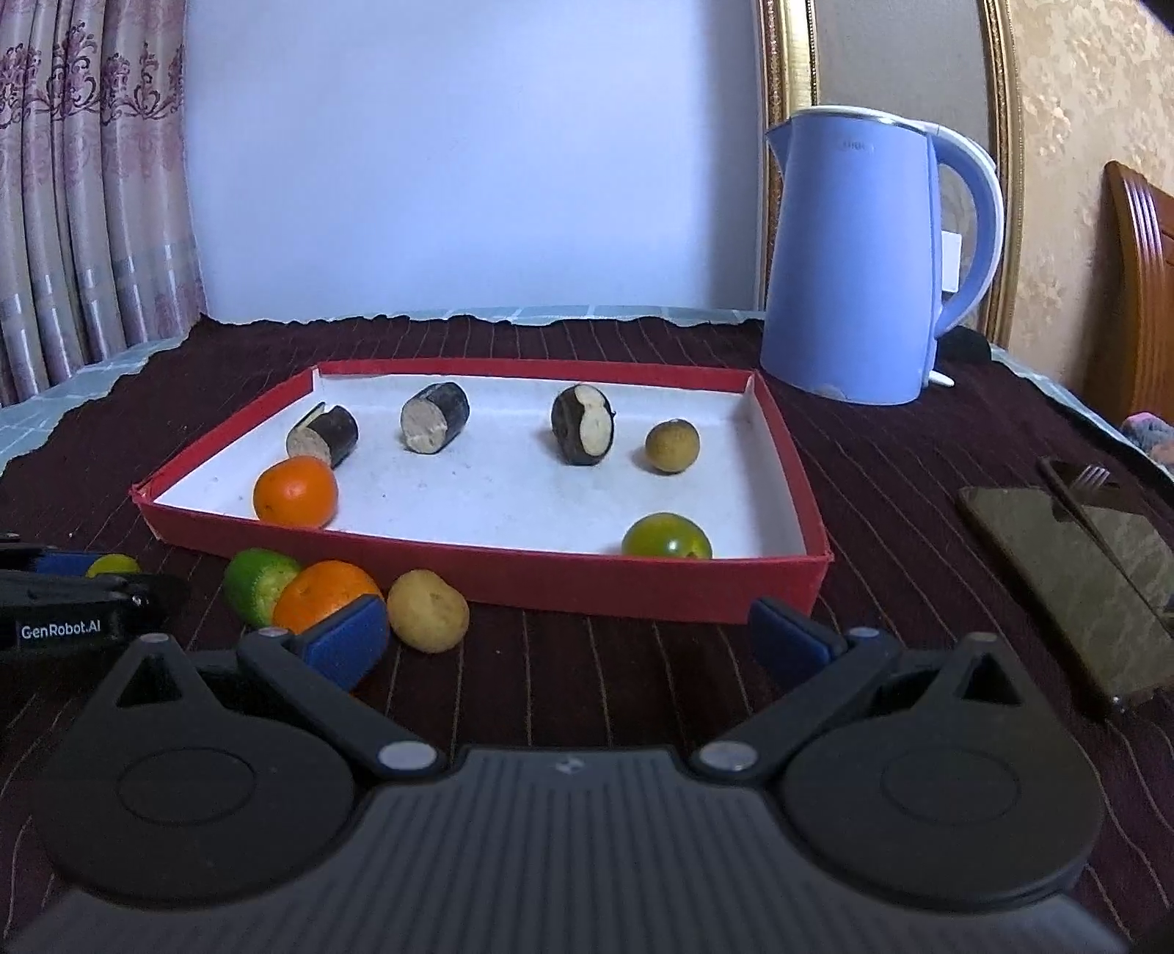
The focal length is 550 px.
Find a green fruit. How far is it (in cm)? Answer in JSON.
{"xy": [658, 534], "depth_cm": 19.3}
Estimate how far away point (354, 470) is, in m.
0.30
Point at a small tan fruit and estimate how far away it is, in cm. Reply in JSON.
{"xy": [425, 610], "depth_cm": 17.6}
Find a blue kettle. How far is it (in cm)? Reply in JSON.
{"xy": [858, 316], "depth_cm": 35.8}
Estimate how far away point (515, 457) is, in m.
0.31
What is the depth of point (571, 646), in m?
0.19
